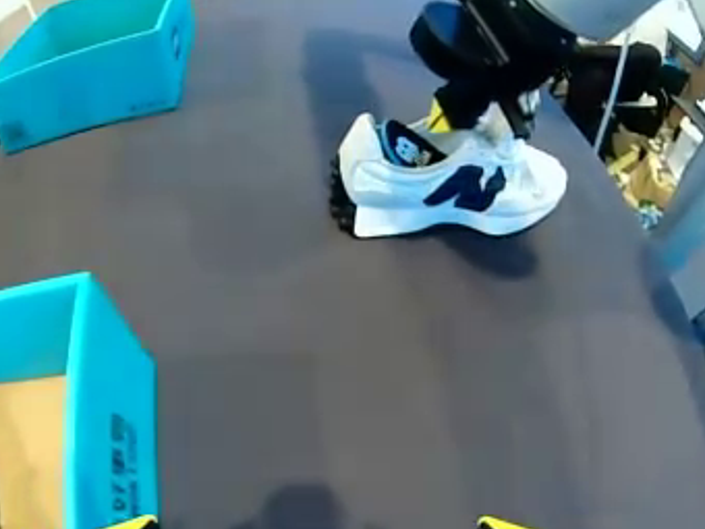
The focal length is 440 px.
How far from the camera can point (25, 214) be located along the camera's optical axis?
464 mm

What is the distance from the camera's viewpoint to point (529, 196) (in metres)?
0.466

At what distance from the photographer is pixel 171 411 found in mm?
336

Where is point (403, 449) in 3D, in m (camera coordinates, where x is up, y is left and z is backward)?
(-0.151, -0.044, -0.338)

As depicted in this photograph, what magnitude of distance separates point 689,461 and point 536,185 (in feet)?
1.176

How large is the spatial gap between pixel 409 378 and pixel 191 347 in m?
0.199

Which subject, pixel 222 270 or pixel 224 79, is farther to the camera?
pixel 224 79

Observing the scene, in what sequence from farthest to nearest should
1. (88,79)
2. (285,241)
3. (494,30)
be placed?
(88,79), (285,241), (494,30)

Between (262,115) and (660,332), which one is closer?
(660,332)

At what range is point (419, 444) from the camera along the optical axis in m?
0.341

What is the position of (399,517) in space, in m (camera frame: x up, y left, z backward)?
(-0.197, -0.040, -0.304)

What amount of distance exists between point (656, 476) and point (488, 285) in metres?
0.277

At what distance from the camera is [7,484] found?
26.6cm

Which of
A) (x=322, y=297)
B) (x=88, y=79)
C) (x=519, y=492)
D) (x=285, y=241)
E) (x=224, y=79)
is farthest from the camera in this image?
(x=224, y=79)

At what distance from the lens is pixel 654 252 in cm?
52.3

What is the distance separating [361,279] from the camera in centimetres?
43.5

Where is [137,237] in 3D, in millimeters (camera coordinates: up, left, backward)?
(38, 235, -447)

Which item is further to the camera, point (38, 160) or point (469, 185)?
point (38, 160)

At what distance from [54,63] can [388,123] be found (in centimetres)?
46.3

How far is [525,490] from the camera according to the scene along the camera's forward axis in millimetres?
323

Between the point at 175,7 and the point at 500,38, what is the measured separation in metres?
0.560

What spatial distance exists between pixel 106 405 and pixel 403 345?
0.847ft

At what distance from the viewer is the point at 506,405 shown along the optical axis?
0.370 metres
